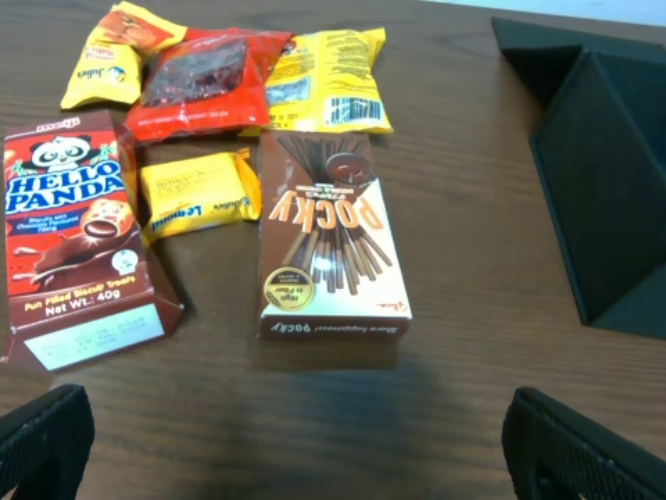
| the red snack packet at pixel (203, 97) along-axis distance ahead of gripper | 25.2 cm |
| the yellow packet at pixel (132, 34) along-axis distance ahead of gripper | 33.3 cm |
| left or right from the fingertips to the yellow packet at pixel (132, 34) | Left |
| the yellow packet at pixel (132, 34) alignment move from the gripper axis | 13.2 cm to the left, then 7.0 cm up |
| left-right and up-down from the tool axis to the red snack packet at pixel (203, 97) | 6.3 cm to the left, then 3.0 cm up |
